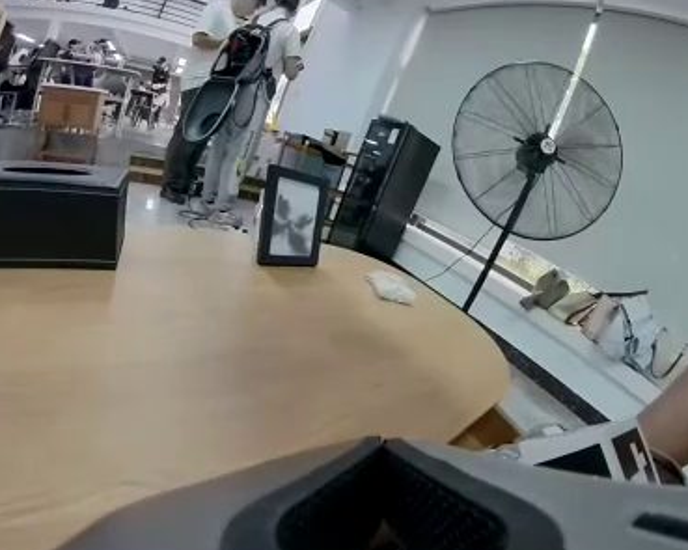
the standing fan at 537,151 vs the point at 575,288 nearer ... standing fan at 537,151
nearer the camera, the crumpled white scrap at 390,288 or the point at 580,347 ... crumpled white scrap at 390,288
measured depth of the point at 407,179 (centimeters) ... 193.3
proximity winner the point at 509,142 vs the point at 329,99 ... point at 509,142
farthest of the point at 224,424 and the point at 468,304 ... point at 468,304
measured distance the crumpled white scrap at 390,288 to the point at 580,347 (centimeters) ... 138.3
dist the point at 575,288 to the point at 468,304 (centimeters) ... 68.8
